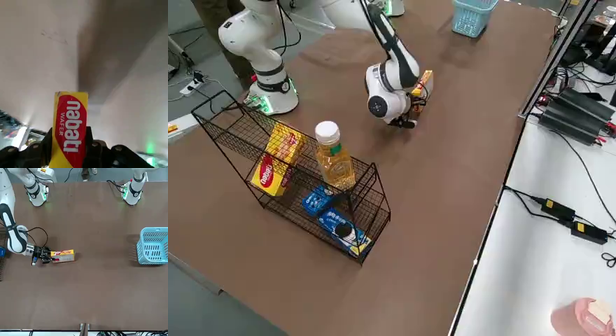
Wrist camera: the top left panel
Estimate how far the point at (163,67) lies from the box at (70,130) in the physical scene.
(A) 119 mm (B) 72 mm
A
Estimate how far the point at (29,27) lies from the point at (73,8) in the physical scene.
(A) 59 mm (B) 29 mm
A
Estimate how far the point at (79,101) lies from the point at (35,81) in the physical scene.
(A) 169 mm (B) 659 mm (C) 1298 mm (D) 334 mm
A
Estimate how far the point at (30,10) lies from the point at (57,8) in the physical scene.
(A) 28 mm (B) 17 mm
A
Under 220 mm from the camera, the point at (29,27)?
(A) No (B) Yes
B
